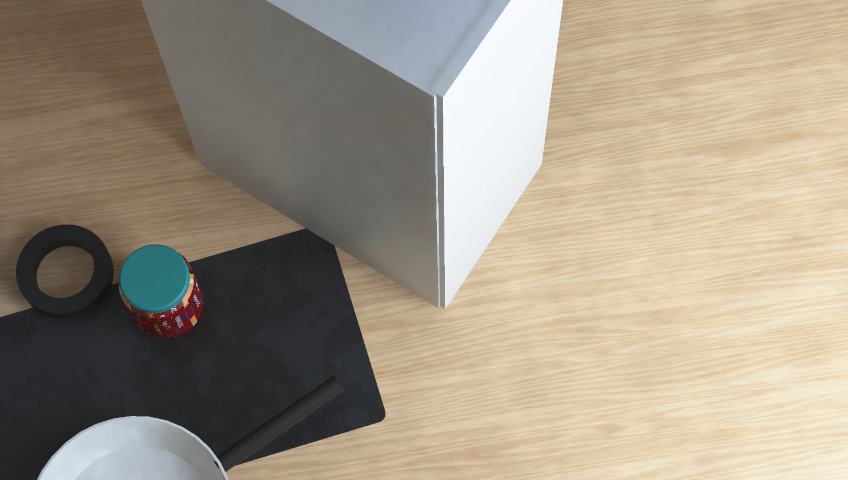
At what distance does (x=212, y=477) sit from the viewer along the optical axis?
198.4 cm

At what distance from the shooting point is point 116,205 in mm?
2129

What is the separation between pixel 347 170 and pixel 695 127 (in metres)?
0.547

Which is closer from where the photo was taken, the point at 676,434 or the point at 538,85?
the point at 538,85

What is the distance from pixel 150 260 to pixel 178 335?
0.394 feet

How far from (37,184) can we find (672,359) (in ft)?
2.702

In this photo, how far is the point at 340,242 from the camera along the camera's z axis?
2078mm

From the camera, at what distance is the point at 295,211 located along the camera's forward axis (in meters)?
2.076

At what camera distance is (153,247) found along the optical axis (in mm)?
1993

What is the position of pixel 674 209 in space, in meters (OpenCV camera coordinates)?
(0.313, -0.038, 2.116)

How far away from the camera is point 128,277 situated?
198.0 centimetres

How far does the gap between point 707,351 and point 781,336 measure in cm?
9.3

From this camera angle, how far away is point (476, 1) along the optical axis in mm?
1532

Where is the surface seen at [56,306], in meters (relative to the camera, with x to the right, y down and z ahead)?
(-0.447, 0.081, 2.058)

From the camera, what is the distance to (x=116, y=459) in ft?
6.600

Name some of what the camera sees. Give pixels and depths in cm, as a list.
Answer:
- jar (160, 291): 197.4 cm

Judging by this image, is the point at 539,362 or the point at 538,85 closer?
the point at 538,85

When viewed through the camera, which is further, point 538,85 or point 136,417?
point 136,417
